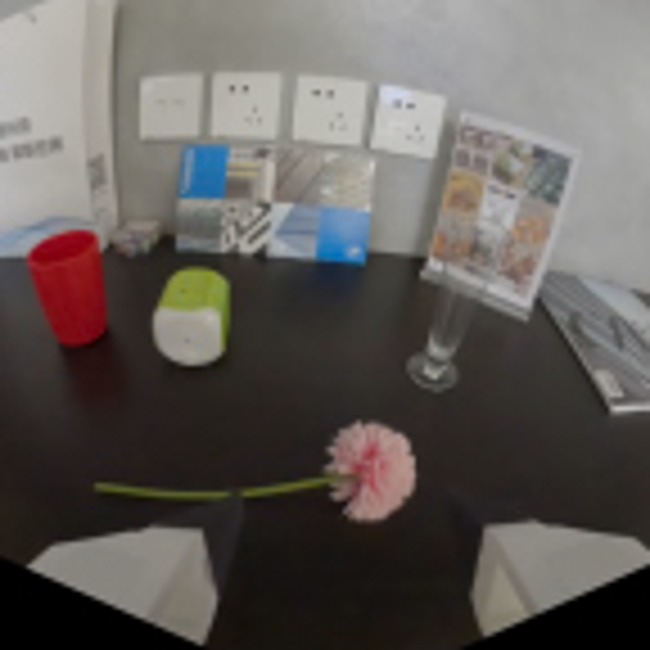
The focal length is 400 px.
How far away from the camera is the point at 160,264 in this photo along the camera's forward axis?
0.451 metres

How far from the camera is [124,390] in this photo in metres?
0.284

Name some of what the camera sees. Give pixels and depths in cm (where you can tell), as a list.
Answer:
- red cup [69, 286]: 27.5 cm
- magazine [625, 345]: 39.5 cm
- white sign [33, 119]: 32.1 cm
- clear glass [440, 340]
- long green stem [182, 494]: 21.6 cm
- dark table [575, 458]: 26.4 cm

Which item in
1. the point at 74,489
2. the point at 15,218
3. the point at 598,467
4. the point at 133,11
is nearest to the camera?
the point at 74,489

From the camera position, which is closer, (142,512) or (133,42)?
(142,512)

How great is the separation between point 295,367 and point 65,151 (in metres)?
0.374

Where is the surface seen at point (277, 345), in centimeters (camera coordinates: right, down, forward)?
(-4.2, 1.8, 35.2)

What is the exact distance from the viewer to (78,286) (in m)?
0.281

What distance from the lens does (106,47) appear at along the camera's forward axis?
329 mm

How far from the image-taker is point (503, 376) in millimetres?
343

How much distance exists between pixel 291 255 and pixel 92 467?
1.122 feet

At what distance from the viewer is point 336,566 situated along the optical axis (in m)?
0.195

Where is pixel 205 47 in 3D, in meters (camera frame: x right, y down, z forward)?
(-0.148, -0.333, 0.372)

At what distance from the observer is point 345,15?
35.5 cm

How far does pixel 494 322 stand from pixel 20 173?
24.25 inches

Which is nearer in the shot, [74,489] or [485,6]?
[74,489]

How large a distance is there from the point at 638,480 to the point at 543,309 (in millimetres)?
271

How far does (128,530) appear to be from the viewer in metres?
0.193
